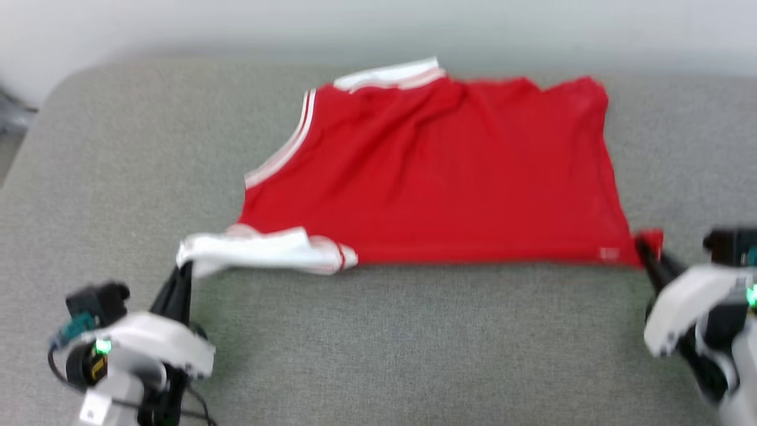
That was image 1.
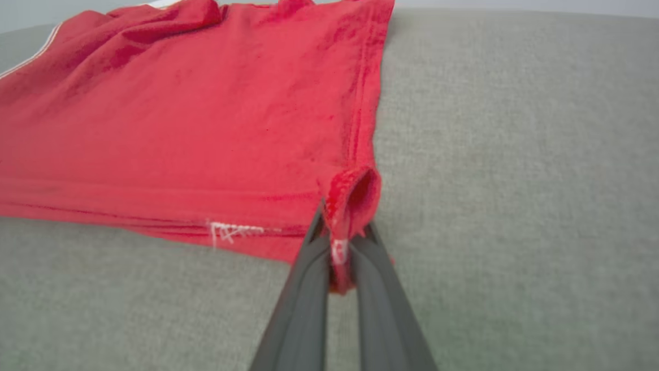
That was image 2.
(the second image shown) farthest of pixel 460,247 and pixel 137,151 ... pixel 137,151
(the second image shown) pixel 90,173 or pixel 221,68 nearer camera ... pixel 90,173
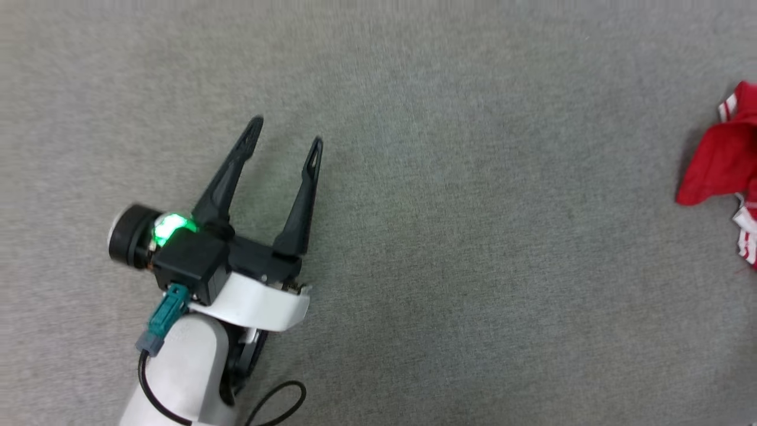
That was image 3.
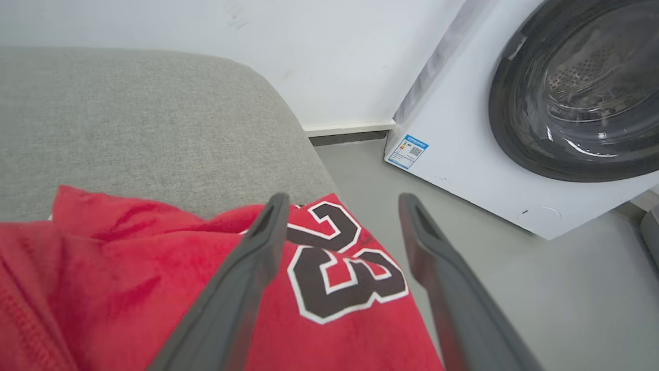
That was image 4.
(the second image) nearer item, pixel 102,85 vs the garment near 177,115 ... the garment near 177,115
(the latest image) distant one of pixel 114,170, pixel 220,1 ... pixel 220,1
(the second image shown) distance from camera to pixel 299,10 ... 27.2 cm
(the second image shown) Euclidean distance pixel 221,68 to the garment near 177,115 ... 5.5 cm
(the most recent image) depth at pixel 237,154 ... 24.7 cm
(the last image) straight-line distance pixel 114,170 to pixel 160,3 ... 31.4 cm
